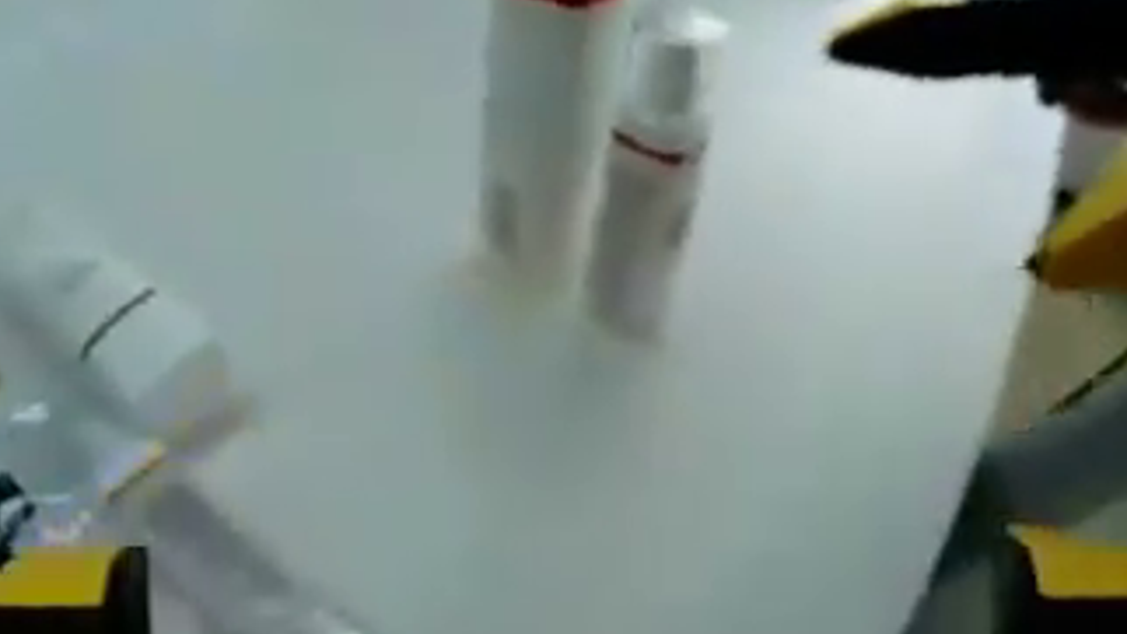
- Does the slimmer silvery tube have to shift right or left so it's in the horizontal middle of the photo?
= right
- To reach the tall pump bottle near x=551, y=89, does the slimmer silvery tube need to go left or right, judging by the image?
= right
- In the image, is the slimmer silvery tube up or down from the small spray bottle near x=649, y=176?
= down
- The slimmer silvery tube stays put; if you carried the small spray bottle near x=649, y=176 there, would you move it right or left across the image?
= left
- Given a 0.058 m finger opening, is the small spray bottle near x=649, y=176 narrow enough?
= yes
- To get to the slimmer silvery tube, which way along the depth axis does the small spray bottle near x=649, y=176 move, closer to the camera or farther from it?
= closer
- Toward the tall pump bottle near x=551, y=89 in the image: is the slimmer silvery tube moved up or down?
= up
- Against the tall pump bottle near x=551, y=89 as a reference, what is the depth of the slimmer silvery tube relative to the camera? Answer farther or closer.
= closer
